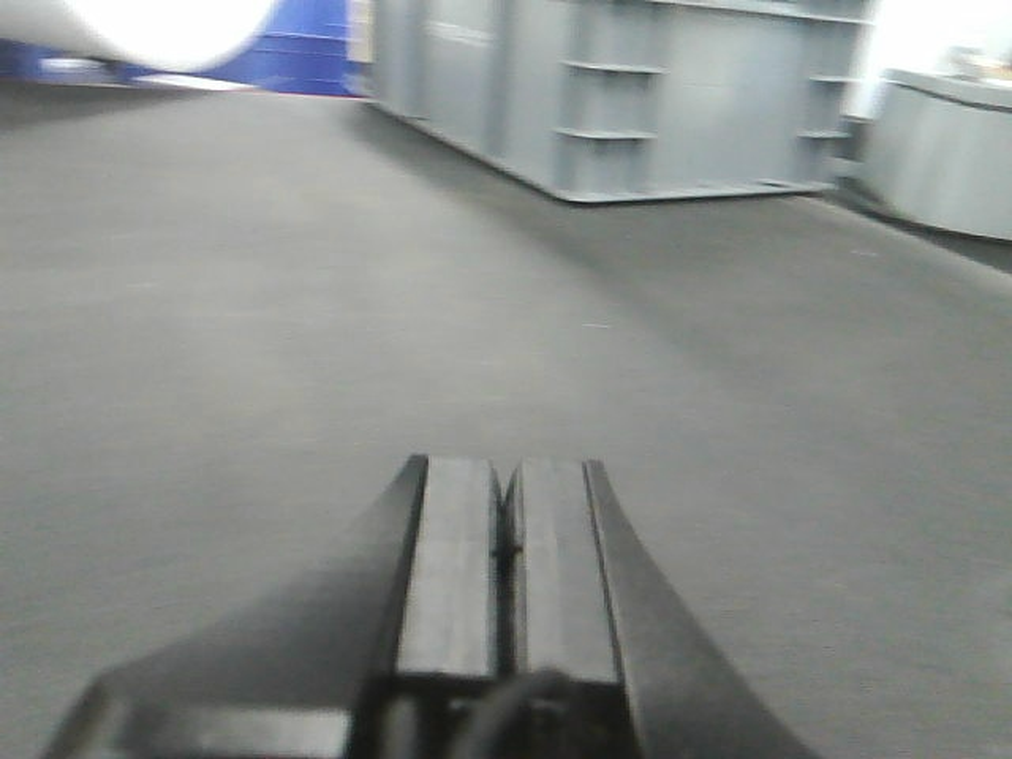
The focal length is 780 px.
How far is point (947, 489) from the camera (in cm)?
39.5
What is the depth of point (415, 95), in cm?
107.2
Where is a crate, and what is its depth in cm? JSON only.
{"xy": [606, 101], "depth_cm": 77.7}
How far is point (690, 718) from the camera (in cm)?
6.2
